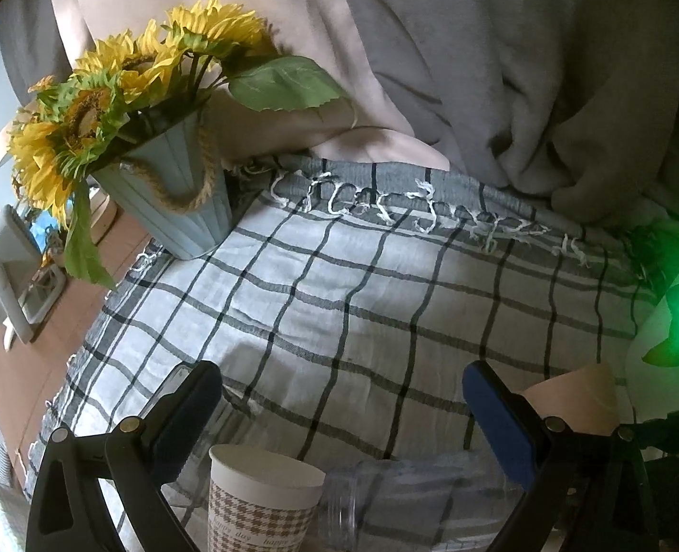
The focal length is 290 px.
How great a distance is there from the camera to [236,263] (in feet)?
0.94

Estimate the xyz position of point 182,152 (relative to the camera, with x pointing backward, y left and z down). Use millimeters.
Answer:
(-195, 125, -99)

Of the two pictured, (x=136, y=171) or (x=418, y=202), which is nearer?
(x=136, y=171)

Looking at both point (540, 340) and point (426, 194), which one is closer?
point (540, 340)

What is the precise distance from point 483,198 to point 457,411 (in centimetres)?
19.9

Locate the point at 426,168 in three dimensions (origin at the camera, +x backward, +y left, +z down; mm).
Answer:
(-273, -88, -109)

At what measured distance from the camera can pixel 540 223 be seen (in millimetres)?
241

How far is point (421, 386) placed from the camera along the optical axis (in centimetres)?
19.8

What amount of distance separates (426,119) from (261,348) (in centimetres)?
25.2

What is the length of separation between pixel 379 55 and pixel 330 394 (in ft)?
0.93

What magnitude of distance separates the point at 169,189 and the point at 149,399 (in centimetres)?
18.8

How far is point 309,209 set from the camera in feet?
1.03

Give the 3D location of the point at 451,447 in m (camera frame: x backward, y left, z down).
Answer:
(-0.167, -0.078, 0.118)

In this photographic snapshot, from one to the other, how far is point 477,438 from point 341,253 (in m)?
0.20

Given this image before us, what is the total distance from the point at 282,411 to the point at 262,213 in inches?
8.44

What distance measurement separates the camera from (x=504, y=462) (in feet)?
0.22

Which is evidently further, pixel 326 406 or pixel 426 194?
pixel 426 194

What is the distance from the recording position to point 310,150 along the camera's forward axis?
0.31m

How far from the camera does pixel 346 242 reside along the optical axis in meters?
0.29

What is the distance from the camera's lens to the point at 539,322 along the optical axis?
0.691 feet

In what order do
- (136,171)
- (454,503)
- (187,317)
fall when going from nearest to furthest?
(454,503), (136,171), (187,317)

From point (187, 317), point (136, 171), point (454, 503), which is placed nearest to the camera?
point (454, 503)

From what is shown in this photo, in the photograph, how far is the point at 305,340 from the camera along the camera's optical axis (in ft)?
0.76
